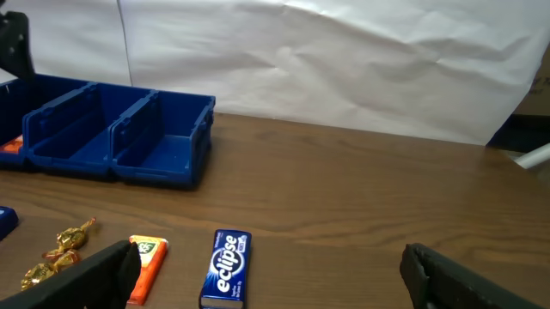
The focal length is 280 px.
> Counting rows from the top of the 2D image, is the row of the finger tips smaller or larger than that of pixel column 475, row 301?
Smaller.
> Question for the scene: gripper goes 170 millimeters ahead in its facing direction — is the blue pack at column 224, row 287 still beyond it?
No.
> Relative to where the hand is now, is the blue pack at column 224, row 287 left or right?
Left.
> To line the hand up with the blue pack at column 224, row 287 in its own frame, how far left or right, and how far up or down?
44 millimeters left, 141 millimeters down.
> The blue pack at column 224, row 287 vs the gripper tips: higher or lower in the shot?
Lower.
